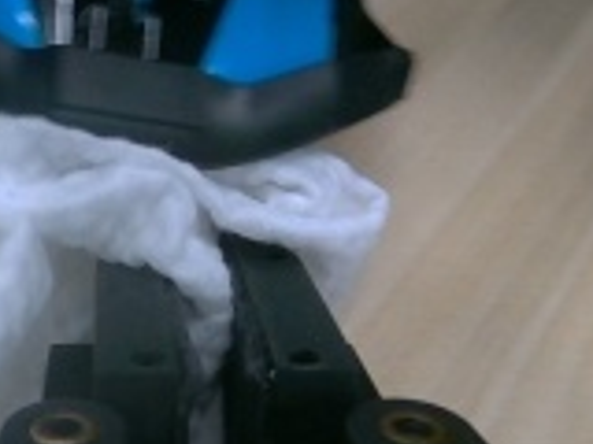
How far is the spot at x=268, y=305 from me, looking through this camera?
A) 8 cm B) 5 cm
A
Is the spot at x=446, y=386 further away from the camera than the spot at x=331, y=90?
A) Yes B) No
A
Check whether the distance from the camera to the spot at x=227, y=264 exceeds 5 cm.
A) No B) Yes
B
